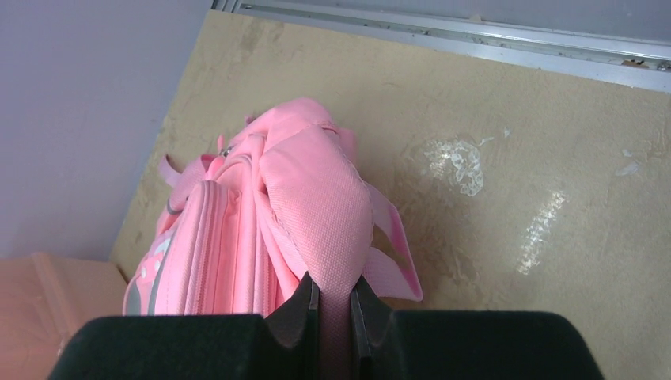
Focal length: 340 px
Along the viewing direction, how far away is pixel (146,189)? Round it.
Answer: Roughly 0.60 meters.
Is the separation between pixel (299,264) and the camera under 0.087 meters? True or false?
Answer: False
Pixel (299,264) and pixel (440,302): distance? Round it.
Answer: Approximately 0.20 meters.
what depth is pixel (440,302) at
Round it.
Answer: About 0.29 meters.
